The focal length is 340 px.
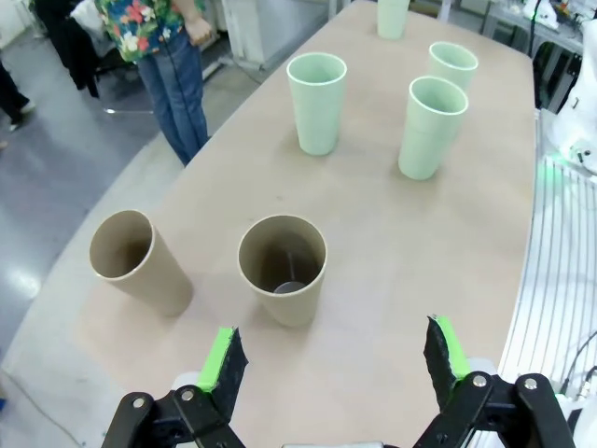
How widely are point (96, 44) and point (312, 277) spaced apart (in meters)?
2.34

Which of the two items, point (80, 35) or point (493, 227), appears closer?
point (493, 227)

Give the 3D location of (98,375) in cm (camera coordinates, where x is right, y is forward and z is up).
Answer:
(-90.6, 122.2, -64.9)

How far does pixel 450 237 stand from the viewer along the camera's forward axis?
49.3cm

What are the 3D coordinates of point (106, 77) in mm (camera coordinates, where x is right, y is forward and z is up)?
(-1666, 2357, 1306)

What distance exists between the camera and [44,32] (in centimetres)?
328.0

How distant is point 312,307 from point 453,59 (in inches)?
19.80

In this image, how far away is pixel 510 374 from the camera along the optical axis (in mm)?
500

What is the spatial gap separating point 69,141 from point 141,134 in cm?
66.2

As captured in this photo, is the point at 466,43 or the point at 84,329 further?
the point at 466,43

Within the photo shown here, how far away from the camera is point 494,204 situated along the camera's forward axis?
0.52 metres

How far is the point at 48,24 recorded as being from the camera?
1376 millimetres

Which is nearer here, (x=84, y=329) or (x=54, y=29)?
(x=84, y=329)

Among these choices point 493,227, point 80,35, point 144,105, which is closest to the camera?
point 493,227

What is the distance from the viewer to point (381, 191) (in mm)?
541

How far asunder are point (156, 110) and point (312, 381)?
1.34m

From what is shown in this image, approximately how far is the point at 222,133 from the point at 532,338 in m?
0.73

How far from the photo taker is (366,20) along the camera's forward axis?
0.84m

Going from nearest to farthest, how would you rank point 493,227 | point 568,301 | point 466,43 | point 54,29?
point 493,227, point 568,301, point 466,43, point 54,29

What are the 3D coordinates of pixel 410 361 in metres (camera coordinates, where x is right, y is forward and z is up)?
(0.144, 0.405, -0.172)

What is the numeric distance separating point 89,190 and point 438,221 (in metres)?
1.93

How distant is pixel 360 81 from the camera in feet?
2.25

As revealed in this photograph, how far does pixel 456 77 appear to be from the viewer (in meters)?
0.49
